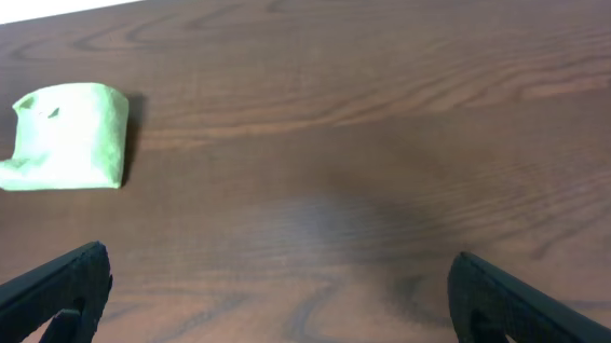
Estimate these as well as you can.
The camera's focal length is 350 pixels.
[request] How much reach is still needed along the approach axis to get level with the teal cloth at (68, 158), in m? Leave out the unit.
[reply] 0.277
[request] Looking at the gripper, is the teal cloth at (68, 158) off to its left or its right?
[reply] left
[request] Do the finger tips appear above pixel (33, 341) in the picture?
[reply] yes
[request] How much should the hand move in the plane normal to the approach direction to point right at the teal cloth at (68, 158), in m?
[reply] left by 0.237, down by 0.102
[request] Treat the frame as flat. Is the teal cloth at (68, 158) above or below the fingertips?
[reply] above
